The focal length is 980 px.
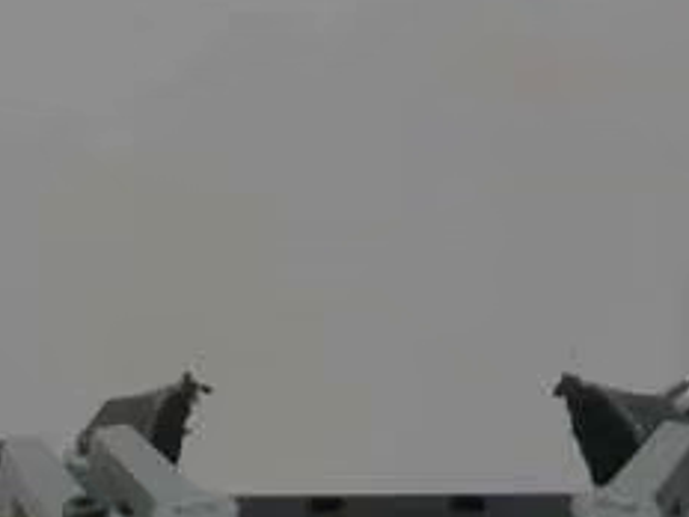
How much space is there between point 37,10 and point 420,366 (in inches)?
14.45

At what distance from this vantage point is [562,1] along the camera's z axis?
0.67m

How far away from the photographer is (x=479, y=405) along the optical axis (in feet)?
2.24

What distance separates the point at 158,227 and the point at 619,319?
12.72 inches

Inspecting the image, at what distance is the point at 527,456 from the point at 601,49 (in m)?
0.28

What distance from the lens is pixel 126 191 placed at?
68.2cm

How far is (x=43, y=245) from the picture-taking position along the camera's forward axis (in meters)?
0.69

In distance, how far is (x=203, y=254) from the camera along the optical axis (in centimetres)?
68.3

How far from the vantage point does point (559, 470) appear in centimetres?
68.1

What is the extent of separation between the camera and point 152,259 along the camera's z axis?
0.68 meters

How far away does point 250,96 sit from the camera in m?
0.68

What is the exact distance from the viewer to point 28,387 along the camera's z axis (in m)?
0.69

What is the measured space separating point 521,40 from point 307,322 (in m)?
0.24

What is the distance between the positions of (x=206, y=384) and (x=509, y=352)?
21.0 centimetres

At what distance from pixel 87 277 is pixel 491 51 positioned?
32.2cm

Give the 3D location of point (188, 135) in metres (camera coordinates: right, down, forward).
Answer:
(-0.109, -0.087, 0.679)

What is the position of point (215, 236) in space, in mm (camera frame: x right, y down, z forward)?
(-90, -16, 682)

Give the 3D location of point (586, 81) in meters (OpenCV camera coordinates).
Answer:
(0.167, -0.122, 0.669)
